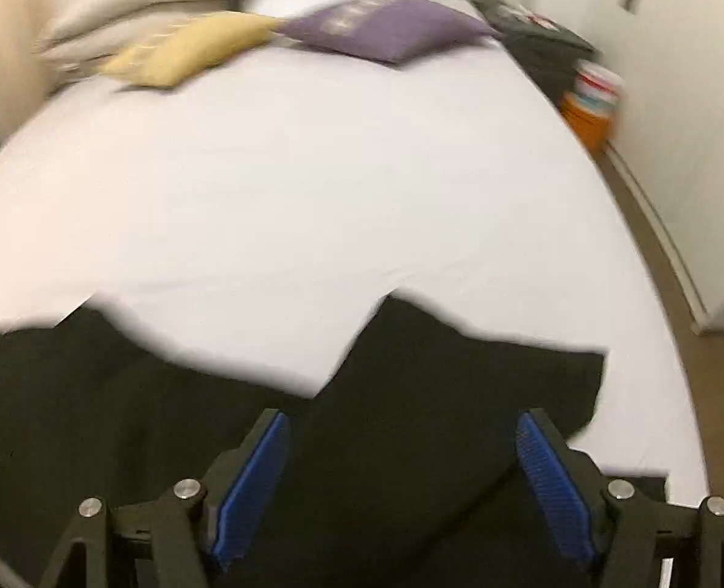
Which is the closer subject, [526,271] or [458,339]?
[458,339]

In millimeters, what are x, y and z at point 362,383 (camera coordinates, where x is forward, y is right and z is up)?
(234, 0, -57)

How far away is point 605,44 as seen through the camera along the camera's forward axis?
123.0 cm

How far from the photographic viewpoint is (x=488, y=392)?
227 mm

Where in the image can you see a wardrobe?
[706,75]

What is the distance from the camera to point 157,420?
0.694 feet

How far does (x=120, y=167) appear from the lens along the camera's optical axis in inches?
18.11

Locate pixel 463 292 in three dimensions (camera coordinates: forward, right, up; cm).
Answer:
(29.6, 8.1, 0.1)

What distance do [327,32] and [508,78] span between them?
398mm

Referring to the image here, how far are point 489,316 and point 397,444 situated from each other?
0.13 meters

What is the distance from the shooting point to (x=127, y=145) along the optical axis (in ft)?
1.66

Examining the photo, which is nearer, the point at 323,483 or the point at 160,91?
the point at 323,483

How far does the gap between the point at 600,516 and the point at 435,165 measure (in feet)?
1.33

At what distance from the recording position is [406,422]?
0.22 meters

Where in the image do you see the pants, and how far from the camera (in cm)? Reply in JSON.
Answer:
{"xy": [402, 501], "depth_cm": 18.7}

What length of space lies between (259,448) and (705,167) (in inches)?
57.05

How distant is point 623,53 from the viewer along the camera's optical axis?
44.14 inches

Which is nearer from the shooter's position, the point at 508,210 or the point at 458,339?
the point at 458,339

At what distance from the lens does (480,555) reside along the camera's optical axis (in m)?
0.16
